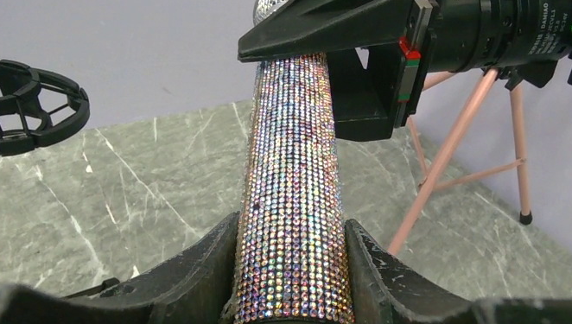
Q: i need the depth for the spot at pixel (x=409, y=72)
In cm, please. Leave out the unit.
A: 19.8
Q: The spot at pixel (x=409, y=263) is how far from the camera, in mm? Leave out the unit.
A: 511
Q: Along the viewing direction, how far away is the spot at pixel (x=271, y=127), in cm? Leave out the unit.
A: 15.2
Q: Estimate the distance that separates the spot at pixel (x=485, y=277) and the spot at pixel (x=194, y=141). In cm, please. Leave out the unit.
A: 49.9
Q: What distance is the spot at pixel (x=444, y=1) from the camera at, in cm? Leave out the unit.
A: 20.4
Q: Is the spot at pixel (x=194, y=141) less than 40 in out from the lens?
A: yes
